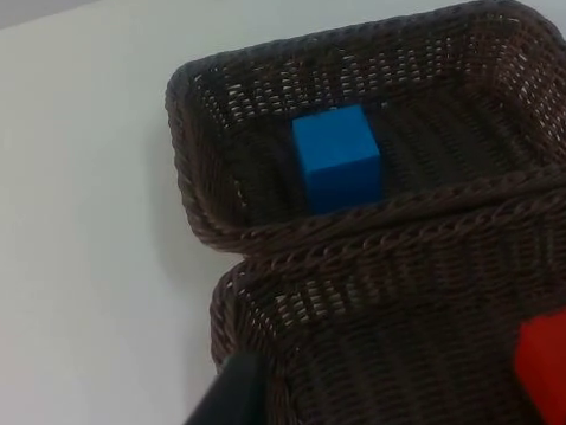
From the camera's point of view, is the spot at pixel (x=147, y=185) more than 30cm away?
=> yes
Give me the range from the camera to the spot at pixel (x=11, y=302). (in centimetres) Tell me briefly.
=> About 49.3cm from the camera.
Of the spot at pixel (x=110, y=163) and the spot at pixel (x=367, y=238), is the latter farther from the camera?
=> no
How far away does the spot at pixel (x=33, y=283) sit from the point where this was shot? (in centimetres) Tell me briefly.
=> Looks like 50.3cm.
